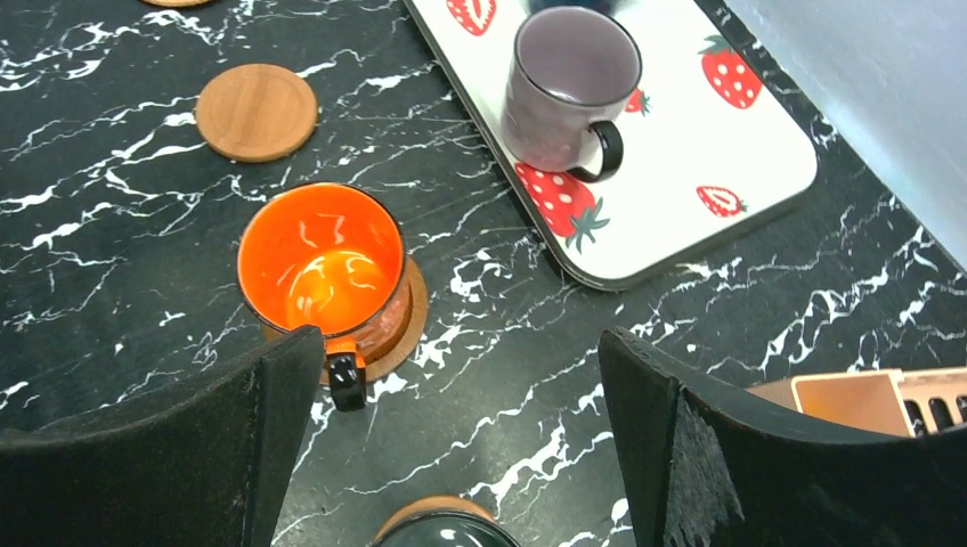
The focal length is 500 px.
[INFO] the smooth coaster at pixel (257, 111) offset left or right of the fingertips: left 16.5 centimeters
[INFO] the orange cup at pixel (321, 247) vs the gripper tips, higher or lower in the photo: higher
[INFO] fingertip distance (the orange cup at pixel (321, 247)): 19.9 centimeters
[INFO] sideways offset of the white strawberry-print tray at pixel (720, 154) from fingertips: right 21.4 centimeters
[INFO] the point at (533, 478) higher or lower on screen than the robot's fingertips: lower
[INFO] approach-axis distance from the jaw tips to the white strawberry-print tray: 26.8 centimeters
